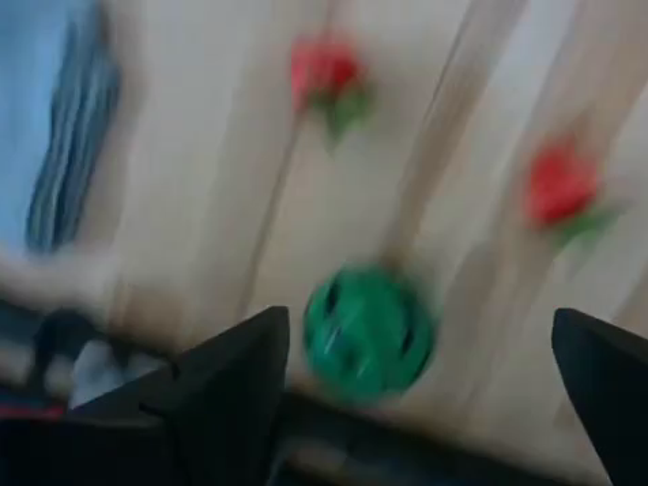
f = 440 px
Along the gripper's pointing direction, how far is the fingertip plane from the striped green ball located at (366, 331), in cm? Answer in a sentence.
For the fingertips to be even with the striped green ball located at (366, 331), the arm must advance 6.9 cm.
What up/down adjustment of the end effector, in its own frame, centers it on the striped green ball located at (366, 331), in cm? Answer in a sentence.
The gripper's vertical error to the striped green ball located at (366, 331), expressed in its own frame, is 4.2 cm down.
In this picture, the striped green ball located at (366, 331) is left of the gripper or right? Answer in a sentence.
The side of the gripper that the striped green ball located at (366, 331) is on is the left.
